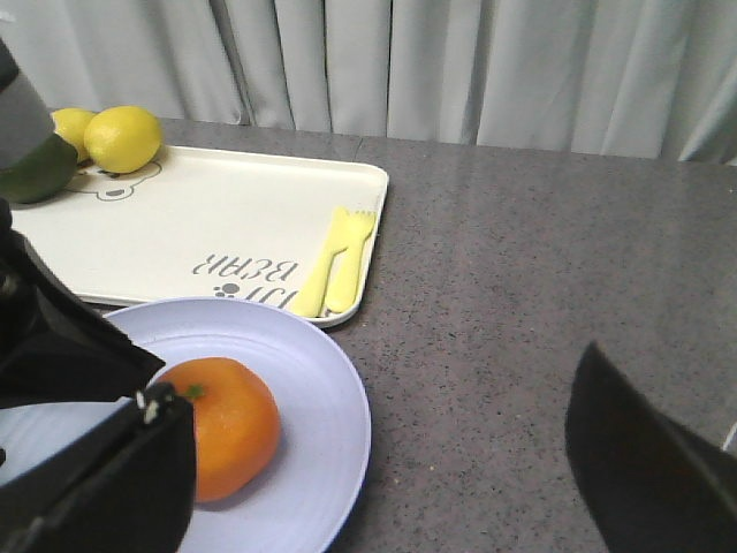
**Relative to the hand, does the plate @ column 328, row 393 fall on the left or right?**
left

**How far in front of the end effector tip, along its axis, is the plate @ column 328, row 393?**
20.3 cm

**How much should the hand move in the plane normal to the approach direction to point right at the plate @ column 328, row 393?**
2.7 cm left, 12.8 cm down

